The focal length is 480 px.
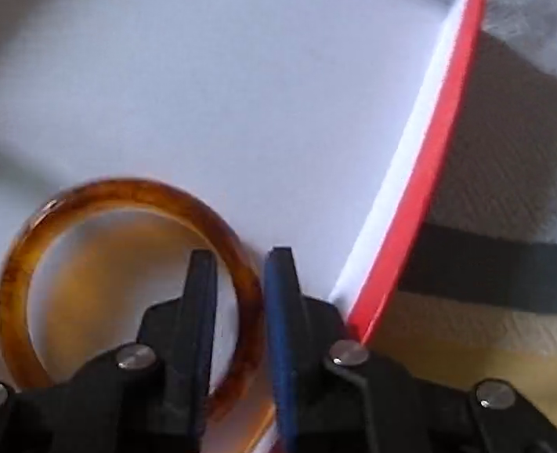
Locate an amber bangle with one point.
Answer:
(29, 237)

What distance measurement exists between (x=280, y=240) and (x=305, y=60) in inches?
2.56

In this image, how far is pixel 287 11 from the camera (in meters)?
0.166

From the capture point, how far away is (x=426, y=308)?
0.133 metres

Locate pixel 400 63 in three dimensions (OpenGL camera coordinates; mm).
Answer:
(45, 57, -162)

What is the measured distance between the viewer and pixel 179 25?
15.9cm

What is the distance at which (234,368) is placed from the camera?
0.388ft

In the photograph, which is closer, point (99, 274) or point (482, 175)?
point (99, 274)

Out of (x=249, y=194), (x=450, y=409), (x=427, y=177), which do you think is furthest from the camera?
(x=249, y=194)

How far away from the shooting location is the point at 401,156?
146mm

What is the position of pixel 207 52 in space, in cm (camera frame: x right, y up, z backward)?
(-2.4, 6.0, -15.7)

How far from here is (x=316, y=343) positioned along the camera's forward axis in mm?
88

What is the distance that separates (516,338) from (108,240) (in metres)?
0.123

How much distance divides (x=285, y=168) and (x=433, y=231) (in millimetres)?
49

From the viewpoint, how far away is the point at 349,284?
12.8cm

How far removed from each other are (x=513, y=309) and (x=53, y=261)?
0.135 metres

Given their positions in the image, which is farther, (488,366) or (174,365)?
(488,366)

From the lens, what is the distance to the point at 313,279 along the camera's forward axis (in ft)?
0.441
